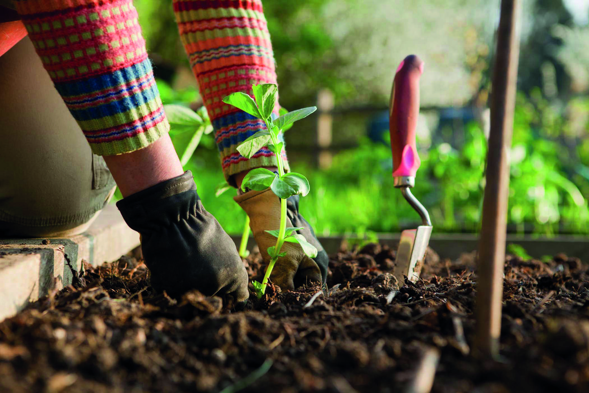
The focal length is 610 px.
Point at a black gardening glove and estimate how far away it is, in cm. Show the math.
Pixel: (185, 241)
Endpoints: (140, 191), (239, 305)
Apparent size = √((239 - 140)² + (305 - 191)²) = 151 px
Actual size ≈ 15.0 cm
Distance = focal length × actual size / apparent size = 610 × 15.0 / 151 = 60.6 cm
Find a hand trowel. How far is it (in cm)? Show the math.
Pixel: (408, 164)
Endpoints: (405, 58), (412, 281)
Apparent size = √((412 - 405)² + (281 - 58)²) = 223 px
Actual size ≈ 26.3 cm
Distance = focal length × actual size / apparent size = 610 × 26.3 / 223 = 71.9 cm
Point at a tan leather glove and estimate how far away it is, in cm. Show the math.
Pixel: (294, 256)
Endpoints: (252, 191), (311, 281)
Apparent size = √((311 - 252)² + (281 - 191)²) = 108 px
Actual size ≈ 12.5 cm
Distance = focal length × actual size / apparent size = 610 × 12.5 / 108 = 70.6 cm
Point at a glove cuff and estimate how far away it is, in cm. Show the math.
Pixel: (160, 201)
Endpoints: (122, 216), (195, 187)
Apparent size = √((195 - 122)² + (216 - 187)²) = 79 px
Actual size ≈ 7.7 cm
Distance = focal length × actual size / apparent size = 610 × 7.7 / 79 = 59.5 cm
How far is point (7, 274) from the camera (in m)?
0.560
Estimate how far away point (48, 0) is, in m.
0.551
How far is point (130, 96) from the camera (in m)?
0.587
